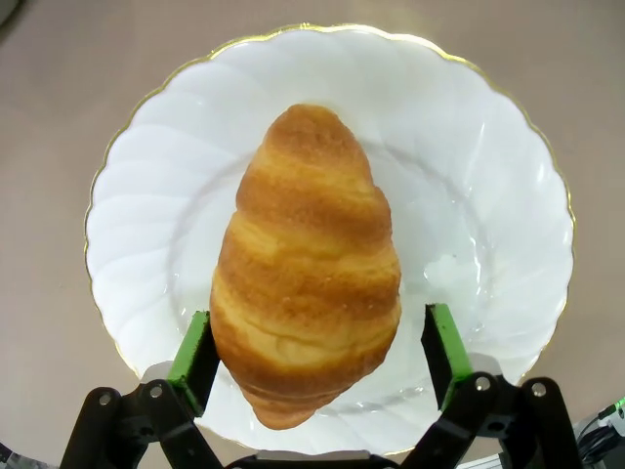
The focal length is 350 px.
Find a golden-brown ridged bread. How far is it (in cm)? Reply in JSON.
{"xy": [305, 300], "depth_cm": 10.1}
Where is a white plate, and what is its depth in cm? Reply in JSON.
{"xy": [465, 173], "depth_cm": 11.5}
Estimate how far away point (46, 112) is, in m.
0.12
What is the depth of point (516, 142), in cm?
10.6
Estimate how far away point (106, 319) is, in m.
0.15
